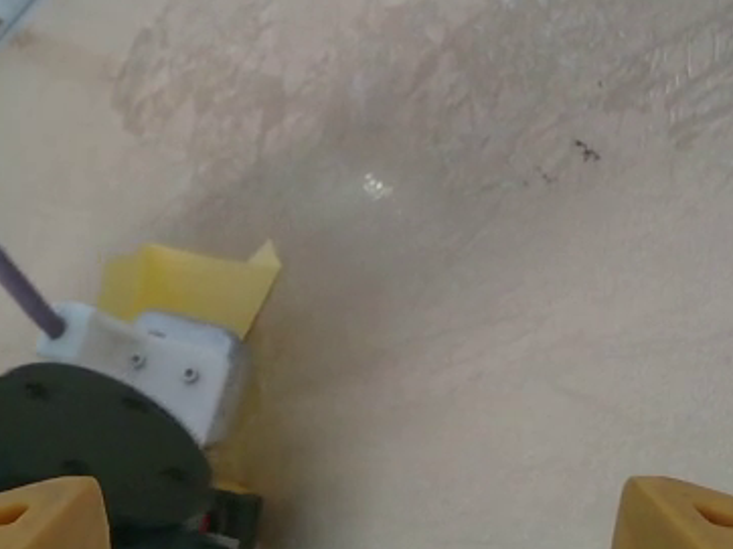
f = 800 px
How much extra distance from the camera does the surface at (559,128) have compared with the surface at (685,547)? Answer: 20.8 centimeters
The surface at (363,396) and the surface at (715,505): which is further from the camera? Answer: the surface at (363,396)
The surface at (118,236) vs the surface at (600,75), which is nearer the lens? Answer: the surface at (600,75)
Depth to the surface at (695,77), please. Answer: 25.3 centimeters
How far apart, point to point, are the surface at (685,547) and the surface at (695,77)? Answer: 21.1 centimeters
